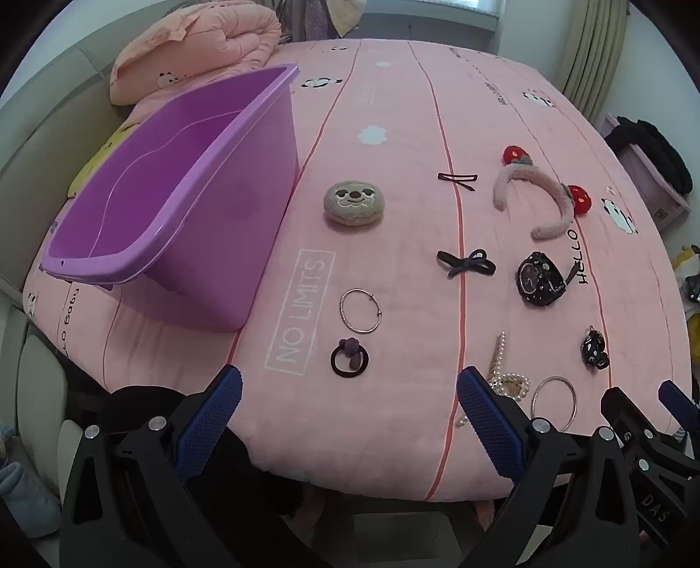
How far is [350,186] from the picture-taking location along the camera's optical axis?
0.329 metres

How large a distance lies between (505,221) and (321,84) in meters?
0.666

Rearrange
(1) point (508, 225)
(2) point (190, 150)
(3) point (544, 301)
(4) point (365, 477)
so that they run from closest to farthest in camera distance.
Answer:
(4) point (365, 477)
(3) point (544, 301)
(1) point (508, 225)
(2) point (190, 150)

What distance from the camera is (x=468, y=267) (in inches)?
12.06

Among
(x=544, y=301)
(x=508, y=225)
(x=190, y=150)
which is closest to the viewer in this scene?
(x=544, y=301)

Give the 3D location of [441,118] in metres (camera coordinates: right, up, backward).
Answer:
(0.205, 0.397, -0.491)

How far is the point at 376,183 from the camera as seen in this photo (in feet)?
1.275

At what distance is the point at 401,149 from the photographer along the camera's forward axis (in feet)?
1.417

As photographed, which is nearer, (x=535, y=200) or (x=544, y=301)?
(x=544, y=301)

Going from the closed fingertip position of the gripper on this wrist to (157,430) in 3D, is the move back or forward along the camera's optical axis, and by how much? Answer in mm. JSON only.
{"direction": "back", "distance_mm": 72}

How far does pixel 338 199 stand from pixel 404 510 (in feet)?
1.805

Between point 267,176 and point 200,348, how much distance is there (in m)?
0.219

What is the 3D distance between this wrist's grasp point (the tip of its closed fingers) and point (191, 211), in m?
0.145

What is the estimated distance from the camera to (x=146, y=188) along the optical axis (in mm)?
301

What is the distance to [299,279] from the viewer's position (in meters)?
0.317

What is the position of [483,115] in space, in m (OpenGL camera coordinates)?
(0.334, 0.448, -0.506)

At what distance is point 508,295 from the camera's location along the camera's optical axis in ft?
0.963

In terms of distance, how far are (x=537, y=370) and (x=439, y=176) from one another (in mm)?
321

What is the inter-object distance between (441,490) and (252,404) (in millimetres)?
221

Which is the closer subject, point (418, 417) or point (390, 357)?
point (418, 417)

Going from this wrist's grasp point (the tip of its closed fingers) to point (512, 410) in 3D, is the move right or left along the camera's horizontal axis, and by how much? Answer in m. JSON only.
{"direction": "right", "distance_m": 0.056}

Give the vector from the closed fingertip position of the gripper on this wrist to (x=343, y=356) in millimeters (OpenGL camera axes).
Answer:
(-7, -31, -142)

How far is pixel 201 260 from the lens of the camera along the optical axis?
0.606ft

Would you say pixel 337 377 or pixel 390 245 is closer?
pixel 337 377

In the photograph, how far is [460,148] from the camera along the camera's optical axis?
0.432 meters

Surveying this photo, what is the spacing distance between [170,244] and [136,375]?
10.80 inches

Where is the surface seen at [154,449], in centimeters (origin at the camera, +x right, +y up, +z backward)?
(-5.5, -4.4, -5.0)
